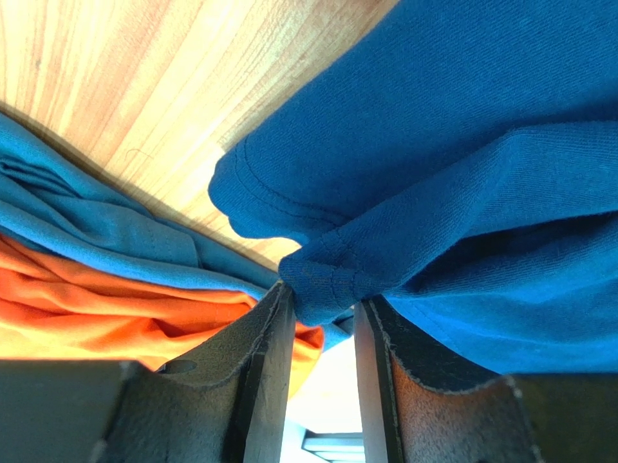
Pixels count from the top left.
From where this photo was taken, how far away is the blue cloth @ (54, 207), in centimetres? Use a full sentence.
In this image, the depth of the blue cloth @ (54, 207) is roughly 18.4 cm.
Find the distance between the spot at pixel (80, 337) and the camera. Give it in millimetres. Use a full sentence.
The spot at pixel (80, 337) has a depth from the camera of 194 mm.
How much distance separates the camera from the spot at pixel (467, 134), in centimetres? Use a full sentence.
The spot at pixel (467, 134) is at a depth of 11.6 cm.
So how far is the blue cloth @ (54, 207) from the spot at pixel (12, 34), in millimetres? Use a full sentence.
Going straight from the blue cloth @ (54, 207) to the spot at pixel (12, 34) covers 69 mm.
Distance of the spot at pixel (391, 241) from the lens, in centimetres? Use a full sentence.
Measured from the camera, the spot at pixel (391, 241) is 12.7 cm away.
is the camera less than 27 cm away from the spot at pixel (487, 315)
yep
